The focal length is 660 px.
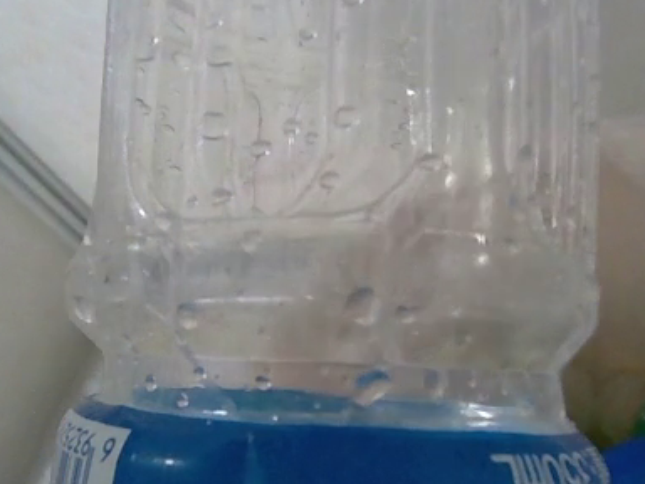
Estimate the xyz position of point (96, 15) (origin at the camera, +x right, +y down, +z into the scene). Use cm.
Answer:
(-18.9, -18.8, 55.8)

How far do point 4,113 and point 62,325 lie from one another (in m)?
0.269

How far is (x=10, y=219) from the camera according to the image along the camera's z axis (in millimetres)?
776

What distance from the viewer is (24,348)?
774 mm

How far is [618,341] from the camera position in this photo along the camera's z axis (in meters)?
0.333

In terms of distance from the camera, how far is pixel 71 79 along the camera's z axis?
63.5 centimetres

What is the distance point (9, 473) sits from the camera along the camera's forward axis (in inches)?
29.05

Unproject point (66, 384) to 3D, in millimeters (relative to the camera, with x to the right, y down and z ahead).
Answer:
(-326, 181, 820)

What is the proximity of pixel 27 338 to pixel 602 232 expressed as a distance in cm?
69.9

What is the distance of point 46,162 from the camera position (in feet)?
2.532

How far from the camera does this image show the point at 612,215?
0.885ft

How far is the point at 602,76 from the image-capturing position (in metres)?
0.472

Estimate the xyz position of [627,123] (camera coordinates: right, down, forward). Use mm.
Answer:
(112, -43, 249)

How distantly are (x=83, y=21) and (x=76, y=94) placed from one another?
102 millimetres

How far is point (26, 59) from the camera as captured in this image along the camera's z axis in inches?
24.90

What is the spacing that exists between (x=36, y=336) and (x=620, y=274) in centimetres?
69.8

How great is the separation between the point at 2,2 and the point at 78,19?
0.240 ft
